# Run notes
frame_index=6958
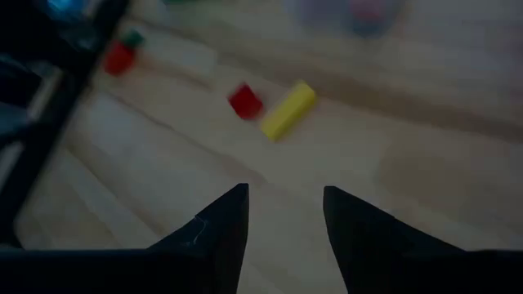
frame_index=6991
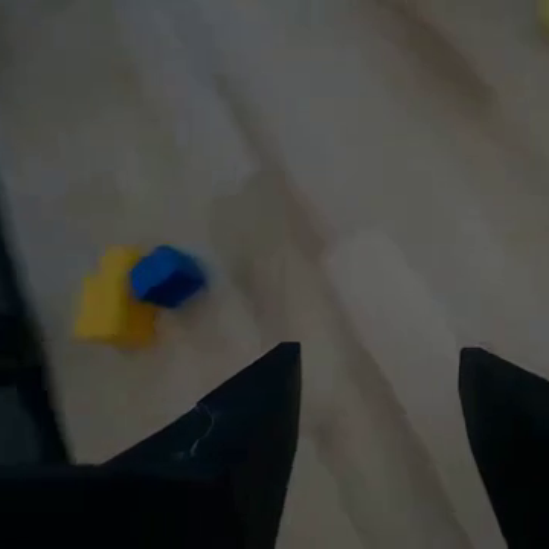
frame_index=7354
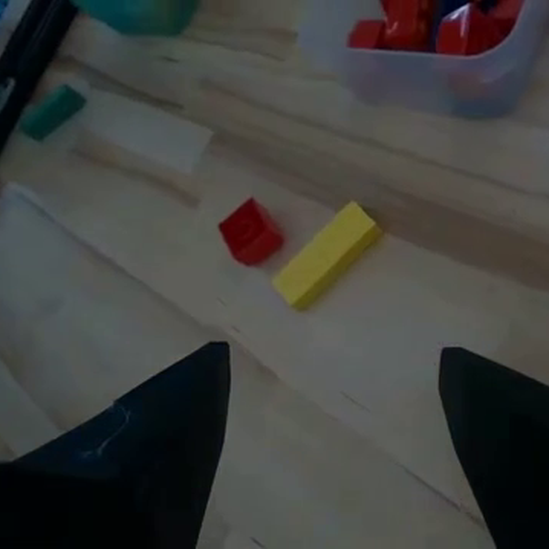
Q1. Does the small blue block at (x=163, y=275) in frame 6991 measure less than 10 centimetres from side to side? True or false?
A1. True.

